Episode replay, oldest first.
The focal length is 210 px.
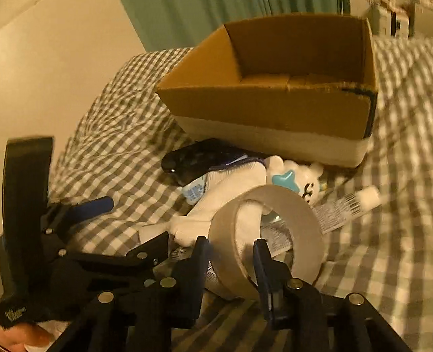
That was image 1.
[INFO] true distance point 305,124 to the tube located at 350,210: 79 mm
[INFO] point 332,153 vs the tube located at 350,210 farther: Point 332,153
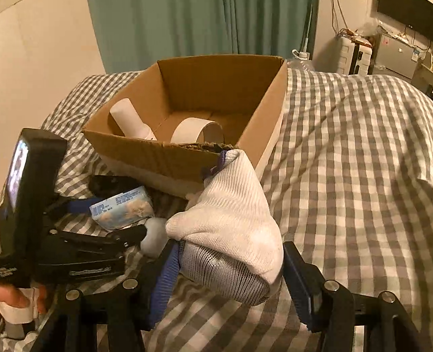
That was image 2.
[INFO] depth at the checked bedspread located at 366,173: 176 mm
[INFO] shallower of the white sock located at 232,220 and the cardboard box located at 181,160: The white sock
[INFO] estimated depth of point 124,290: 67 mm
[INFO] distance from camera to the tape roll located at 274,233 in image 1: 146 mm
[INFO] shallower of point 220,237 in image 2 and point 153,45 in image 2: Point 220,237 in image 2
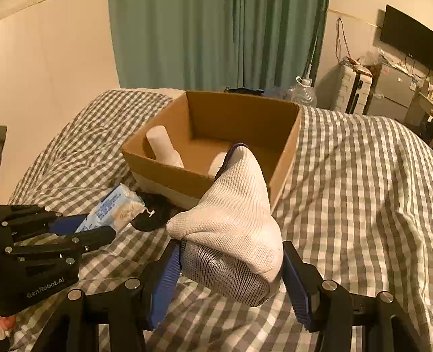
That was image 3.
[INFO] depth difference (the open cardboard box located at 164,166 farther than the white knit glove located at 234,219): 139 mm
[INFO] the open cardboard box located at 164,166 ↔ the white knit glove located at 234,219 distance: 161 mm
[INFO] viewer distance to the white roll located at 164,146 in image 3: 311 mm
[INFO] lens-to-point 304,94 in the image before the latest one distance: 327 mm
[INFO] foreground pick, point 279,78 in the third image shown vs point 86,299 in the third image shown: Point 86,299 in the third image shown
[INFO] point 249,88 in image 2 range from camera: 287 mm
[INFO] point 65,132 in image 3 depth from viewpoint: 459 mm
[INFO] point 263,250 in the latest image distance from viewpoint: 93 mm
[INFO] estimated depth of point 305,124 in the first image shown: 155 mm
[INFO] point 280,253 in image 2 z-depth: 97 mm
